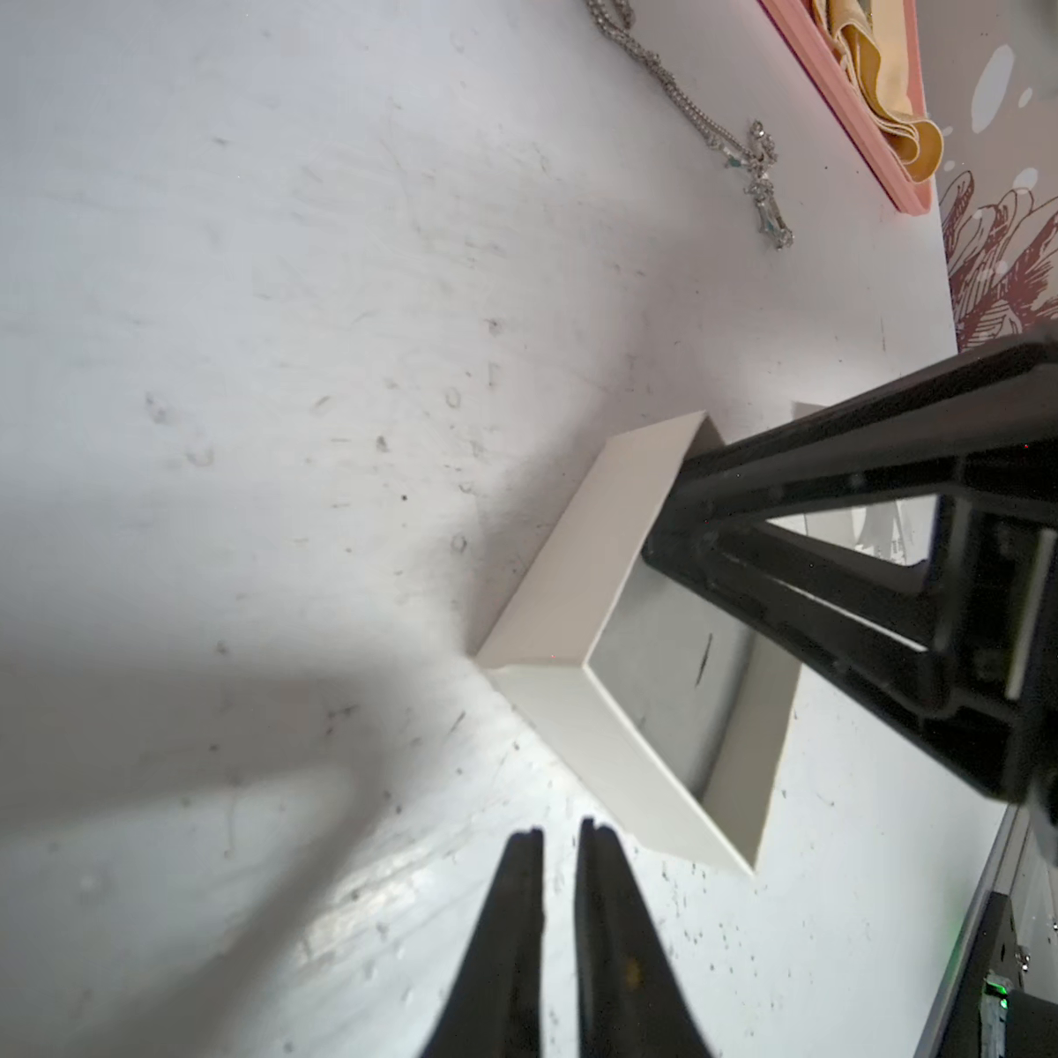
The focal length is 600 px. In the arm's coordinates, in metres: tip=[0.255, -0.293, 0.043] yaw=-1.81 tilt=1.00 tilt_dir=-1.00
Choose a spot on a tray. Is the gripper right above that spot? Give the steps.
Tray: at (846, 95)
Spot straight below the gripper: (447, 816)
Error right in the image ~ 0.230 m
Error up in the image ~ 0.296 m
Image right, in the arm's axes = (cos(yaw), sin(yaw)) = (cos(-1.81), sin(-1.81)) = (-0.237, -0.972)
Image up, in the arm's axes = (-sin(yaw), cos(yaw)) = (0.972, -0.237)
Move = error right * image right + error up * image up = 0.230 * (-0.237, -0.972) + 0.296 * (0.972, -0.237) = (0.233, -0.294) m
Goal = tip + move = (0.255, -0.293) + (0.233, -0.294) = (0.488, -0.587) m
Distance to move = sqrt(0.233**2 + (-0.294)**2) = 0.375 m
Lined up (within 0.02 m)? 0.375 >= 0.02, so no
